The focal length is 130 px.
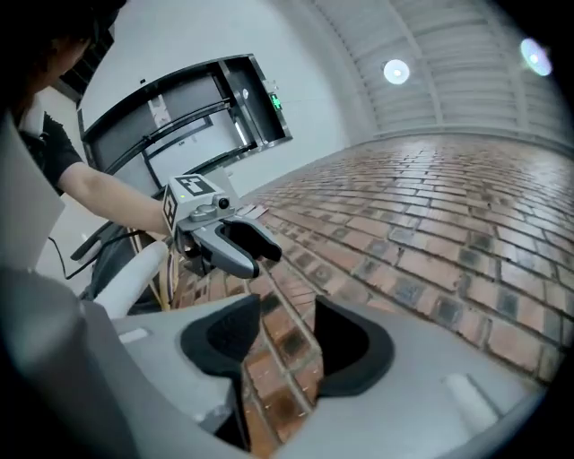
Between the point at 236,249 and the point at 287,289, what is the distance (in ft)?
0.54

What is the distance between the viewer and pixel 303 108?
2.08 meters

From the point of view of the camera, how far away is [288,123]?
6.748ft

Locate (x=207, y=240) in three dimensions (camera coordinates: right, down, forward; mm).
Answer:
(-92, 14, 141)

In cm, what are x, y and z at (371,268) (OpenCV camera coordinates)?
(15.2, 7.4, 22.0)

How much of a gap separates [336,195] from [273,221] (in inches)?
11.90

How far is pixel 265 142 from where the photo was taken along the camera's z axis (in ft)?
6.61

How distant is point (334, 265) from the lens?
0.27 m

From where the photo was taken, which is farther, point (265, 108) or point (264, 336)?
point (265, 108)

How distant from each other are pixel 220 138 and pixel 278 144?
3.176ft

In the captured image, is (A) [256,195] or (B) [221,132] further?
(B) [221,132]

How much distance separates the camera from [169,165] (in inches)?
63.73

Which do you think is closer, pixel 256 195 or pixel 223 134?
pixel 256 195

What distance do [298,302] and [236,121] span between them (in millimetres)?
2645

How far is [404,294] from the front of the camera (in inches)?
6.13

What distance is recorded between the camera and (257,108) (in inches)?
72.06

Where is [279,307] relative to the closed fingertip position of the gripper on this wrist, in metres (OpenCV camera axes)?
(-0.010, 0.095, 0.127)

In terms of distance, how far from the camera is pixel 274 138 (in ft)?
6.80

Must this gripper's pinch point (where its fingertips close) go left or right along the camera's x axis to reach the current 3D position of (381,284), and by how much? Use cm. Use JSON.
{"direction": "right", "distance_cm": 15.9}

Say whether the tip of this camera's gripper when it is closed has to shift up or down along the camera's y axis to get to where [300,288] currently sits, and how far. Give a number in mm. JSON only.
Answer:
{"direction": "down", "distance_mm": 65}

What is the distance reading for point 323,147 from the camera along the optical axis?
7.915ft

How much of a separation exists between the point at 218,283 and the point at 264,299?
0.19 metres

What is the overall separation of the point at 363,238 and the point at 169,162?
8.742 ft

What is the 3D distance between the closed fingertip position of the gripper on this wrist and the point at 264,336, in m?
0.16

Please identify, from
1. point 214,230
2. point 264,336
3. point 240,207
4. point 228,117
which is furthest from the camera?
point 228,117

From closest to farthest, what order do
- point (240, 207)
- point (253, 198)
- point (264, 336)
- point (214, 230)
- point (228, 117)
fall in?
1. point (214, 230)
2. point (264, 336)
3. point (240, 207)
4. point (253, 198)
5. point (228, 117)

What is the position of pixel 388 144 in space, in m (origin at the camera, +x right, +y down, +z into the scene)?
(1.276, -1.066, 1.330)
